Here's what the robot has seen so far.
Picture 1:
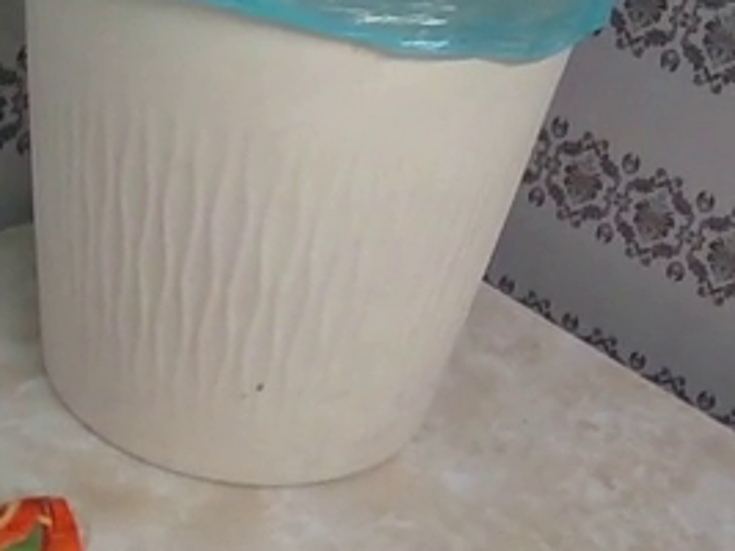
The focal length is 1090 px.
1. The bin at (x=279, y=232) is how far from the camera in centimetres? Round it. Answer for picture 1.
approximately 45 centimetres
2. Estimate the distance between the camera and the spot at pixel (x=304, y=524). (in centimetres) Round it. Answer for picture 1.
approximately 53 centimetres
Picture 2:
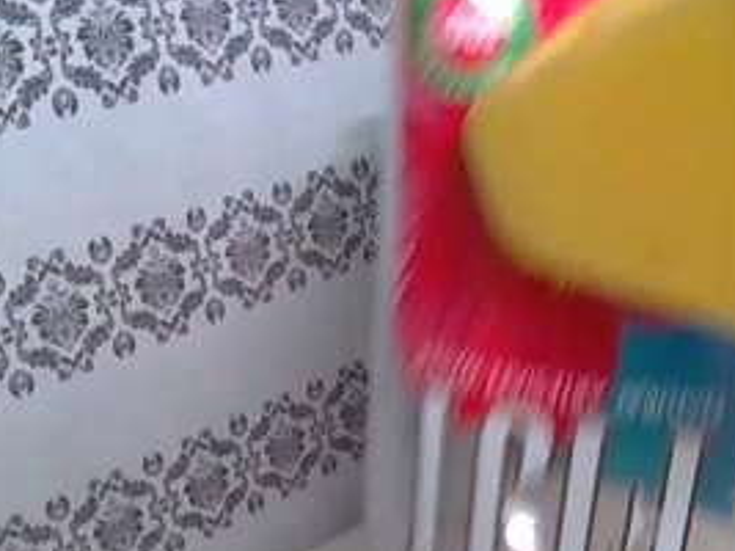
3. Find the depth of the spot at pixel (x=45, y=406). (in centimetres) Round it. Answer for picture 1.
approximately 57 centimetres
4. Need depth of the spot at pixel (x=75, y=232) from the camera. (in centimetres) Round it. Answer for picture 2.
approximately 59 centimetres
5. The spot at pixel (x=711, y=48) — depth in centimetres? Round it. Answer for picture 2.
approximately 8 centimetres
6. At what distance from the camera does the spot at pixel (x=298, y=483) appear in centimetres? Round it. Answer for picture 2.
approximately 72 centimetres
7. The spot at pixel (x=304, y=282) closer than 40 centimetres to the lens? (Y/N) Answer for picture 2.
N
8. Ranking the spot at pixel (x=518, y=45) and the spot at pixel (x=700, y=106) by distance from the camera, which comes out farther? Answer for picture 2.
the spot at pixel (x=518, y=45)
